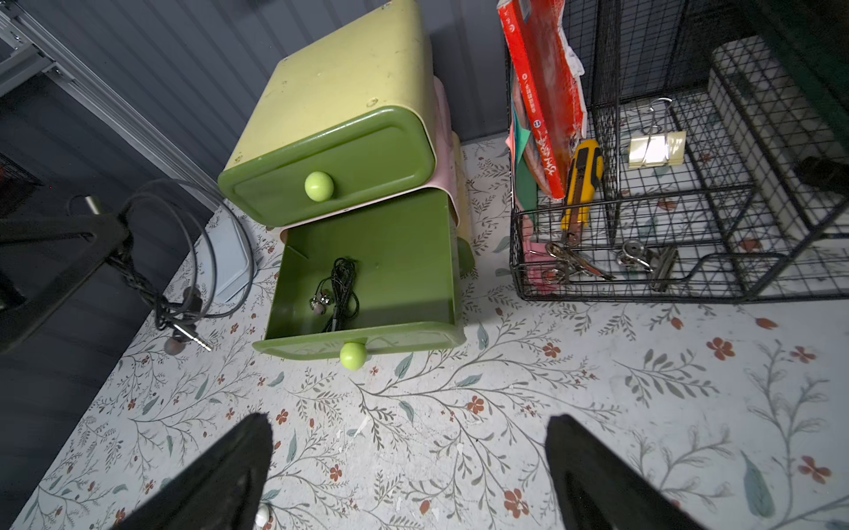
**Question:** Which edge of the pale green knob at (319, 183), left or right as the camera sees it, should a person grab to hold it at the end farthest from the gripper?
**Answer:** left

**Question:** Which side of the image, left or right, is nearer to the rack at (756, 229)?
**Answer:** right

